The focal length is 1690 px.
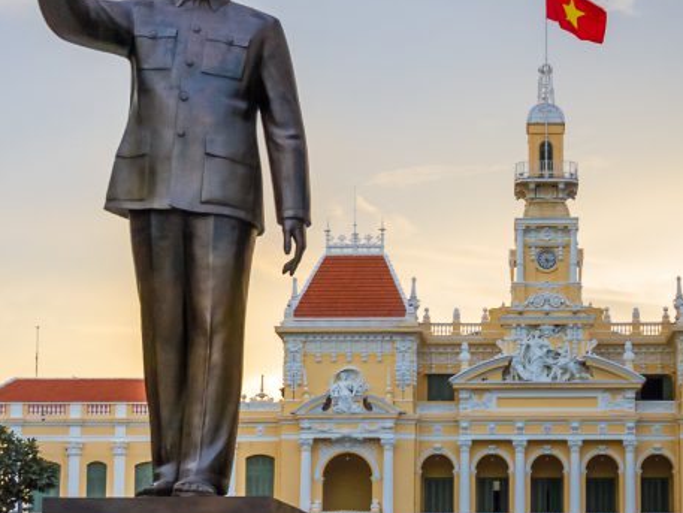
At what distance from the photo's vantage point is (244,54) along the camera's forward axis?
8502 millimetres

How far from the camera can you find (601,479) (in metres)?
56.7

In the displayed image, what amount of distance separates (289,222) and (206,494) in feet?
4.88

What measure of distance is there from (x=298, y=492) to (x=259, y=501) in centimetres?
4897

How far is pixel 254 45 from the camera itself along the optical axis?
8530mm

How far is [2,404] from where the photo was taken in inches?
2358

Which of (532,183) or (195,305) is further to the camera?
(532,183)

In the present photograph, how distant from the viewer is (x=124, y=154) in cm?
848

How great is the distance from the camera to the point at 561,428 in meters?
55.0

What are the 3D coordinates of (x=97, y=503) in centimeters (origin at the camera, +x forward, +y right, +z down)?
(778, -111, 112)

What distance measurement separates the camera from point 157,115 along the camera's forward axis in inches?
332

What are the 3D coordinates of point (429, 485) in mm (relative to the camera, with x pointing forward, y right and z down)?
(57499, 3012, 7809)

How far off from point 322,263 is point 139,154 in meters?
52.3

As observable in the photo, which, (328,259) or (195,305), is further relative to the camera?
(328,259)

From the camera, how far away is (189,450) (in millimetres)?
8279

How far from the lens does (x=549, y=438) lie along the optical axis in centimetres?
5508

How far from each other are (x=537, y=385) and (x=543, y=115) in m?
10.5

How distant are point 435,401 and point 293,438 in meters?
5.11

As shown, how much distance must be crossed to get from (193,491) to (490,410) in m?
47.9

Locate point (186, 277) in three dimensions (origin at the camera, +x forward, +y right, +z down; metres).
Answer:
(8.37, -0.76, 0.10)

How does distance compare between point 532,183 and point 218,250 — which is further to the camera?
point 532,183
